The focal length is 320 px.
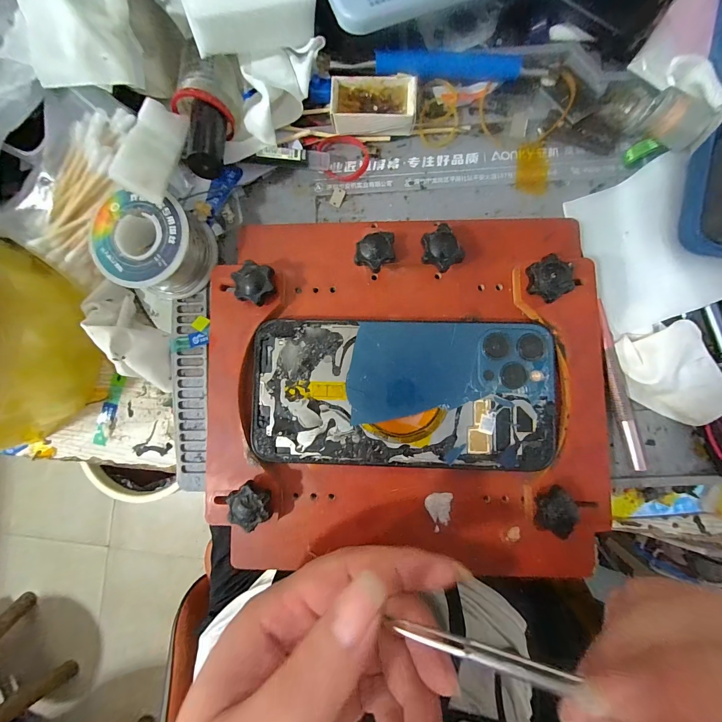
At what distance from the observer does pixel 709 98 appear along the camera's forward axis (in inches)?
5.95

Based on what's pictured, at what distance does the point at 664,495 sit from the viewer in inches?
7.19

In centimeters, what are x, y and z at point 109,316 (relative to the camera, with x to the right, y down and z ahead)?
(-14.8, -2.6, 18.6)

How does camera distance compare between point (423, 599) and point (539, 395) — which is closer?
point (423, 599)

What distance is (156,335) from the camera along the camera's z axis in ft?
0.624

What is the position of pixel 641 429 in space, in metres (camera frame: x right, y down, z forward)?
(0.161, 0.040, 0.182)

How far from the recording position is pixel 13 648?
2.823ft

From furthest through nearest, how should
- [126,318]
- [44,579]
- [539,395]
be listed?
[44,579]
[126,318]
[539,395]

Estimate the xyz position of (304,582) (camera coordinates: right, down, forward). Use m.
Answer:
(-0.024, 0.095, 0.136)

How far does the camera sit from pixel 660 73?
0.169m

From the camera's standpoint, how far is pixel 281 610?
129mm

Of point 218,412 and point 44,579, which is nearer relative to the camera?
point 218,412

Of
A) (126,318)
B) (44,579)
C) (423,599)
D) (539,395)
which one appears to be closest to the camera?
(423,599)

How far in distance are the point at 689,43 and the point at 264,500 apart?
32.7cm

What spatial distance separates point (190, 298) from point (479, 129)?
20.6 cm

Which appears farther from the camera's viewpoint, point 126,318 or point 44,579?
point 44,579

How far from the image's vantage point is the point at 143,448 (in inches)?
7.85

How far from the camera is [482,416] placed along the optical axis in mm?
167

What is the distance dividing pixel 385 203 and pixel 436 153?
44 millimetres

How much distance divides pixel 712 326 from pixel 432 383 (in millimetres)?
159

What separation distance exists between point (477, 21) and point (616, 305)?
18.5 centimetres

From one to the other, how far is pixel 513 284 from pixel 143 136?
0.671 feet

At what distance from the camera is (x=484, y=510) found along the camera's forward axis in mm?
172
